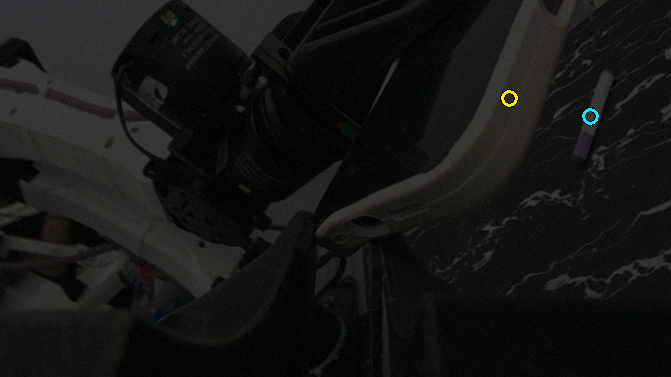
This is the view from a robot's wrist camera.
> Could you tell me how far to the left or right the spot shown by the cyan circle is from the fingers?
right: 8.8 inches
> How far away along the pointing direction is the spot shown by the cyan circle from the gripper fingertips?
10.6 inches
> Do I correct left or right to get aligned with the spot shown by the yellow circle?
right
